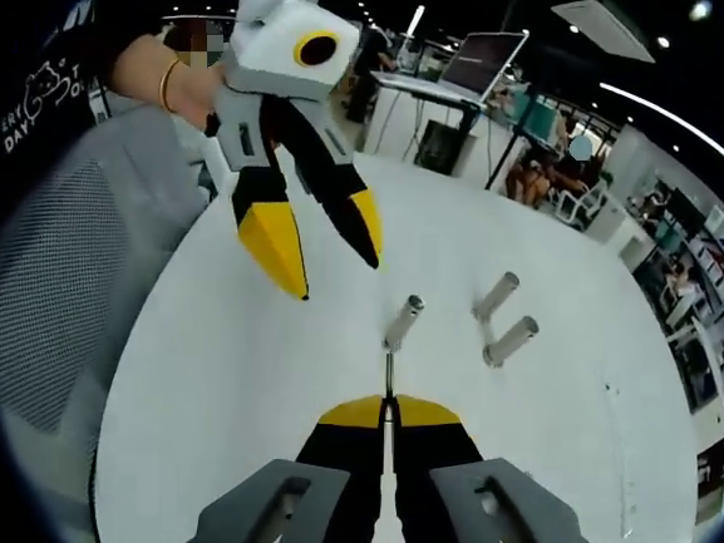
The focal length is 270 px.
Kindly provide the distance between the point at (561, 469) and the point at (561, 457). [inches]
0.6

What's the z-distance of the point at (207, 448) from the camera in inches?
5.3

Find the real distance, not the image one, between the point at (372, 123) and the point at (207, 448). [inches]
83.9

